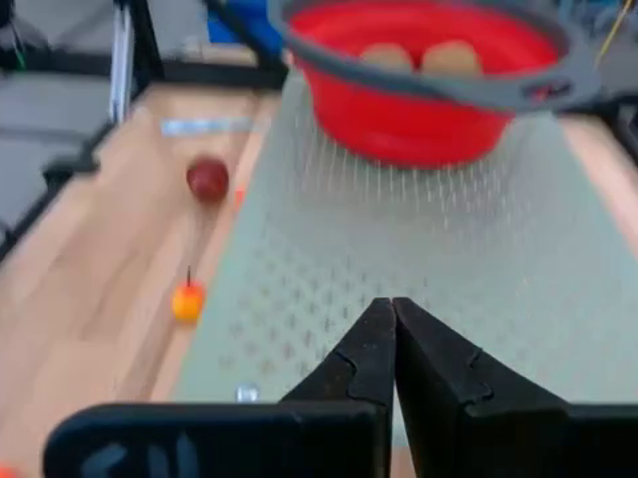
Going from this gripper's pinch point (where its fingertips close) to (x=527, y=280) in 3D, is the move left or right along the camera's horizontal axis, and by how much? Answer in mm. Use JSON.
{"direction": "right", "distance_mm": 90}

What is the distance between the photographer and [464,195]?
262 mm

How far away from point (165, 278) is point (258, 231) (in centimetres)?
21.3

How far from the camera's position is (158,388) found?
0.335 metres

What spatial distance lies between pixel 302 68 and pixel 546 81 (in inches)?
5.24

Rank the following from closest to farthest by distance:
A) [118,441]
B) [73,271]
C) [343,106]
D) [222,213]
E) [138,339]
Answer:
1. [118,441]
2. [343,106]
3. [138,339]
4. [73,271]
5. [222,213]

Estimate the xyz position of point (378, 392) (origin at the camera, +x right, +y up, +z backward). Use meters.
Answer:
(0.008, -0.022, -0.060)

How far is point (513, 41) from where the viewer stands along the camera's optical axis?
31.2 cm

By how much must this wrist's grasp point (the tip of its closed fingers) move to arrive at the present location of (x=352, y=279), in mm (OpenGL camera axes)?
(-1, -1, -107)

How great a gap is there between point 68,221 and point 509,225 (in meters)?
0.439

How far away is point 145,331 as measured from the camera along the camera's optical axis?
0.372m

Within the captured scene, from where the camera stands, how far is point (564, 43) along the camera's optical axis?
266 mm

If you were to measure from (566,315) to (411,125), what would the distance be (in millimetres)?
128

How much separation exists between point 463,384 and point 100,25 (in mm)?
3807

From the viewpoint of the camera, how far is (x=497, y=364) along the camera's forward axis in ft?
0.220

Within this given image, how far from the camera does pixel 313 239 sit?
0.767 ft

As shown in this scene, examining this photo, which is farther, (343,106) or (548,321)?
(343,106)

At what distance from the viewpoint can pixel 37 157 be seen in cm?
202.7

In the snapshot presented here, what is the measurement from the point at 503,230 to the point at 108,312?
13.06 inches

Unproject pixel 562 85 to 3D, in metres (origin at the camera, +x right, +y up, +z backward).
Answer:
(0.123, 0.078, -0.207)

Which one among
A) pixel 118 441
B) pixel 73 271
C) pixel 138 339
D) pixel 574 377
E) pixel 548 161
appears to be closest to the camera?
pixel 118 441

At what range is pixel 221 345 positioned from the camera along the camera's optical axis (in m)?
0.188

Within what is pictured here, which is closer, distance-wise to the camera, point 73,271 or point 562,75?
point 562,75

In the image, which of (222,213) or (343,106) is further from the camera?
(222,213)

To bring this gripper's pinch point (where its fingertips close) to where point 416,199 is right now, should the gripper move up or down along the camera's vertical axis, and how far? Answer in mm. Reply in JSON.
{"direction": "up", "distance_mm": 43}

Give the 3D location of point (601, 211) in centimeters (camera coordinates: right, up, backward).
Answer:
(17.5, 1.7, -25.3)

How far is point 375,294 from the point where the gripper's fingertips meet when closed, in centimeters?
10.2
